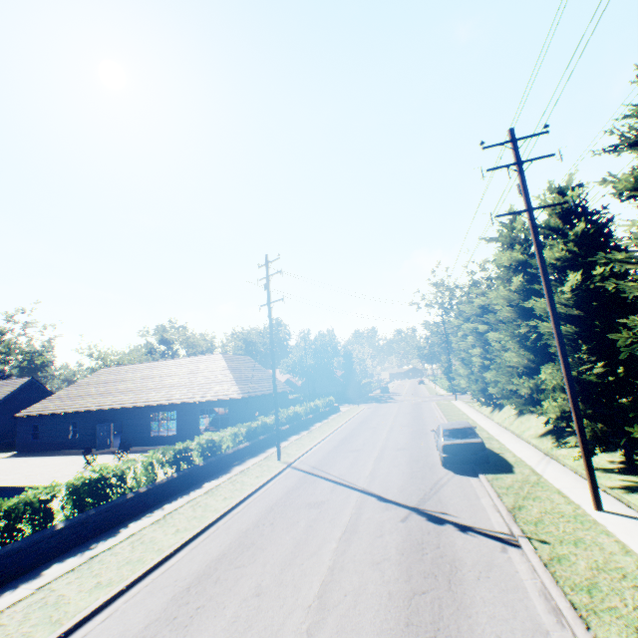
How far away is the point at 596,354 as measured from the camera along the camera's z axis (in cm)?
1152

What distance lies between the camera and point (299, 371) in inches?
2542

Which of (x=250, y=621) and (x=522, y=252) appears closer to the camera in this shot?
(x=250, y=621)

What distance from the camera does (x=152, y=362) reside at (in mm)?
34562

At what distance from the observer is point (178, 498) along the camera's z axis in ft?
42.0

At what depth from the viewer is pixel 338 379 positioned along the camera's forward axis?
224 ft

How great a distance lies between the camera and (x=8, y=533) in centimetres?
852

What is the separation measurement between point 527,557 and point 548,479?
5366mm

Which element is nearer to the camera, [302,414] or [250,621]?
[250,621]

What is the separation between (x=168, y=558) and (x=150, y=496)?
15.2 ft

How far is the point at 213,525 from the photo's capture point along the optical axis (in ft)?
33.6

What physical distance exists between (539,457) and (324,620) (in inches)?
495

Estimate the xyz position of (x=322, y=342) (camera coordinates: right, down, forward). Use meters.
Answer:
(0.66, 4.44, 60.47)

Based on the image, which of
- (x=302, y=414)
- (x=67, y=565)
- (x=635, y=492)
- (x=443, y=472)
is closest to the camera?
(x=67, y=565)

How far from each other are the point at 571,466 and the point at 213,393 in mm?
23469

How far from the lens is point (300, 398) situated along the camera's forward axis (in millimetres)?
57844

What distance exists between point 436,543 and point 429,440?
12567mm

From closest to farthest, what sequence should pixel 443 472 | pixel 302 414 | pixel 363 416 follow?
pixel 443 472, pixel 302 414, pixel 363 416

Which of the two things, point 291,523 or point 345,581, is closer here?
point 345,581

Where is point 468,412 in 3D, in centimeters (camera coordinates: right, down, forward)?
(1375, 860, 2944)

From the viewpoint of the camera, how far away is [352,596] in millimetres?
6324

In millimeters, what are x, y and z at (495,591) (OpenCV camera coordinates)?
(3393, 5228, 6117)

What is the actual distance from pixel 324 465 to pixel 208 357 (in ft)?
65.8
